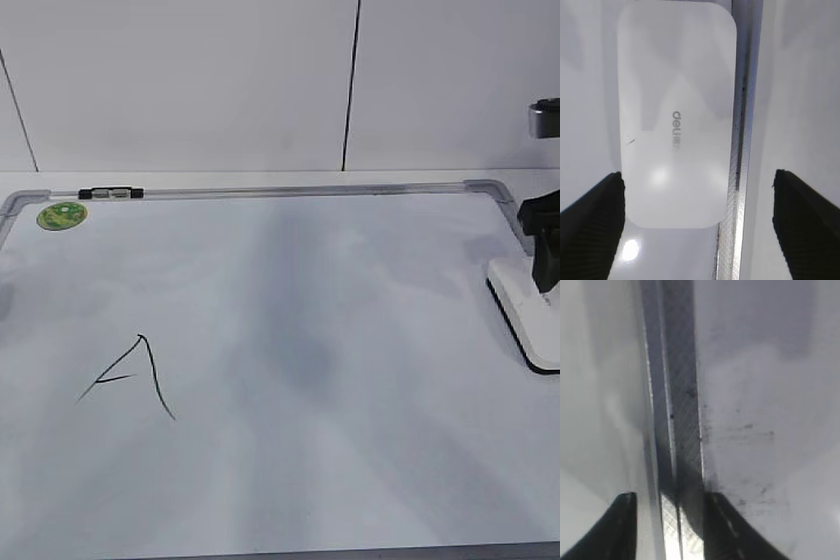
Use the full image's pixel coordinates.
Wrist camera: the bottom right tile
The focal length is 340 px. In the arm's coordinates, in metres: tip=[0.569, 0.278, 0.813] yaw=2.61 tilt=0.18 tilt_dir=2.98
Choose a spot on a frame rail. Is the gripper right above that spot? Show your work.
Frame rail: pixel (678, 376)
Going straight down, the gripper lands at: (671, 524)
Gap right in the image ≈ 0.001 m
Gap up in the image ≈ 0.053 m
Image right, in the arm's axes = (cos(yaw), sin(yaw)) = (cos(2.61), sin(2.61)) = (-0.862, 0.507)
Image up, in the arm's axes = (-sin(yaw), cos(yaw)) = (-0.507, -0.862)
Move = gap right * image right + gap up * image up = 0.001 * (-0.862, 0.507) + 0.053 * (-0.507, -0.862) = (-0.028, -0.045) m
New position = tip + move = (0.569, 0.278) + (-0.028, -0.045) = (0.541, 0.233) m
Distance to move = sqrt((-0.028)^2 + (-0.045)^2) = 0.053 m
Lined up (within 0.02 m)? 0.053 >= 0.02, so no
